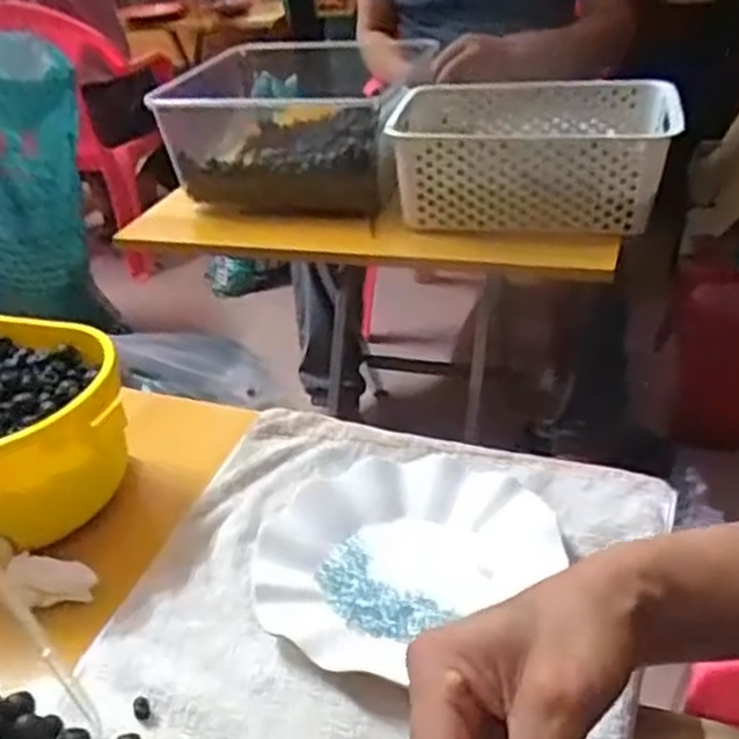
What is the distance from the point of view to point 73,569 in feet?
1.650

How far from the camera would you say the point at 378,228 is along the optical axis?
101.0 centimetres

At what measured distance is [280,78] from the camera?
204.0 centimetres

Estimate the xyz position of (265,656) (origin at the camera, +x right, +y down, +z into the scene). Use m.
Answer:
(-0.060, 0.165, 0.452)

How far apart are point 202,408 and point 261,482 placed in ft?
0.413

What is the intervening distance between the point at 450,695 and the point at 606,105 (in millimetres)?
923

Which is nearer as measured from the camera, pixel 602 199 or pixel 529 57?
pixel 602 199

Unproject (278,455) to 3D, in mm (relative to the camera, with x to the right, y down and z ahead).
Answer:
(-70, 67, 615)

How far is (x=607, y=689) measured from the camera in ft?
0.965

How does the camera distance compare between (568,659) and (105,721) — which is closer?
(568,659)

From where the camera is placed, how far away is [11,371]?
22.90 inches

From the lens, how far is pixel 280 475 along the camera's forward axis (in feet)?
1.942

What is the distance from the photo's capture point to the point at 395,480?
57.9 centimetres

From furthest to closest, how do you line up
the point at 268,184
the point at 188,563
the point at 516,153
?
the point at 268,184
the point at 516,153
the point at 188,563

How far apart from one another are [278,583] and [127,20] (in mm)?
2260

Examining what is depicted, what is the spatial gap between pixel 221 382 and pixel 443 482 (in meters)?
1.026

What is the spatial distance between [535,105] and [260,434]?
654mm

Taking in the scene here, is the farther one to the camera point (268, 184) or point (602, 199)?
point (268, 184)

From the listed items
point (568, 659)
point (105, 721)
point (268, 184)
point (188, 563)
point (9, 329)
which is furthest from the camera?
point (268, 184)

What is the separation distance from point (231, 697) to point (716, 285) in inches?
49.91

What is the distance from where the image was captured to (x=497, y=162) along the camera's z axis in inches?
36.68

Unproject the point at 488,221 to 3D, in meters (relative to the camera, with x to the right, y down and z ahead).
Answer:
(0.135, -0.165, 0.979)

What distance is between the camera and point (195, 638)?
1.520 ft
